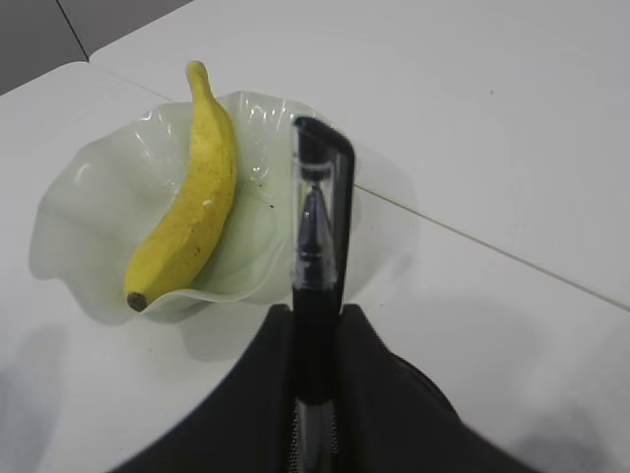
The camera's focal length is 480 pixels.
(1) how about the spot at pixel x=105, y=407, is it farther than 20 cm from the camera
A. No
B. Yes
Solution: B
